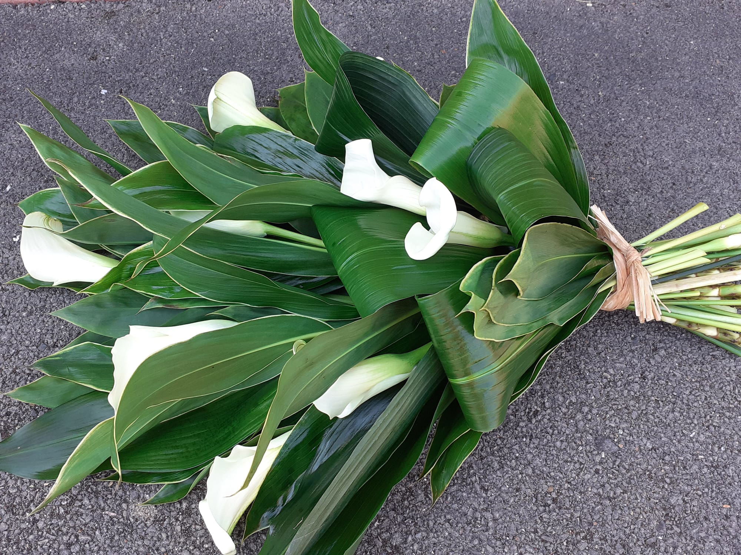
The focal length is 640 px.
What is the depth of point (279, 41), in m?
0.82
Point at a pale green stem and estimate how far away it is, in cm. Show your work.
Location: (673, 224)
Edges: (632, 245), (706, 204)
Apparent span = sqrt((706 - 632)^2 + (245 - 204)^2) = 85 px
Physical span ≈ 8.4 cm
Depth = focal length * physical span / apparent span = 640 * 8.4 / 85 = 63.2 cm
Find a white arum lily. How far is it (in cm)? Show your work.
Location: (246, 226)
Edges: (169, 211), (322, 242)
Apparent span = sqrt((322 - 169)^2 + (242 - 211)^2) = 156 px
Physical span ≈ 14.3 cm
Depth = focal length * physical span / apparent span = 640 * 14.3 / 156 = 58.7 cm
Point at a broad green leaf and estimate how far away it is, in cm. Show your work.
Location: (211, 363)
Edges: (116, 412), (319, 320)
Apparent span = sqrt((319 - 116)^2 + (412 - 320)^2) = 223 px
Physical span ≈ 16.6 cm
Depth = focal length * physical span / apparent span = 640 * 16.6 / 223 = 47.6 cm
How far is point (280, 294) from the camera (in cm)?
56.8
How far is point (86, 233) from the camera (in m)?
0.62
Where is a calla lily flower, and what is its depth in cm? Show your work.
Location: (149, 346)
Edges: (114, 368), (229, 319)
Apparent span = sqrt((229 - 114)^2 + (368 - 319)^2) = 125 px
Physical span ≈ 9.5 cm
Depth = focal length * physical span / apparent span = 640 * 9.5 / 125 = 48.6 cm
